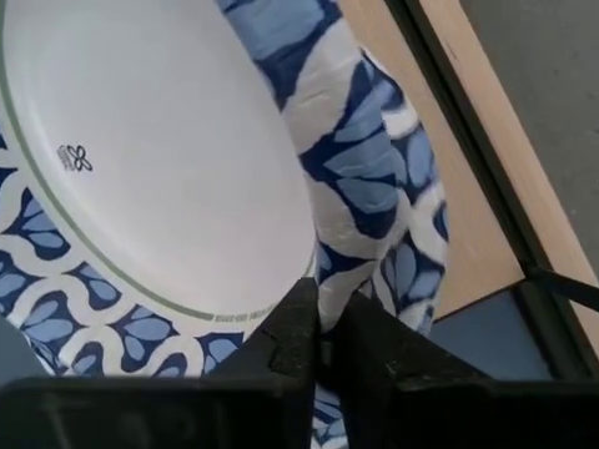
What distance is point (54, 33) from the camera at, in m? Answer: 0.139
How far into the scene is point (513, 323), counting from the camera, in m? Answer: 0.222
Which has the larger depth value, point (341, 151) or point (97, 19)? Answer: point (97, 19)
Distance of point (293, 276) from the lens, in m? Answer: 0.141
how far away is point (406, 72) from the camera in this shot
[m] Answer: 0.184
